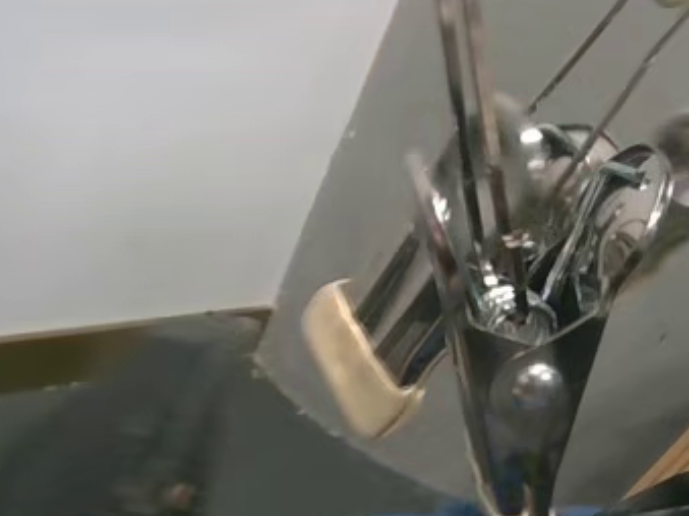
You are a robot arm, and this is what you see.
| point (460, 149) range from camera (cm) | 11 |
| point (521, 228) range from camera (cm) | 10 |
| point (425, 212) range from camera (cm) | 11 |
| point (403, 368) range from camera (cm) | 11 |
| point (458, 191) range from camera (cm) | 11 |
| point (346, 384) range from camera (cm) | 13 |
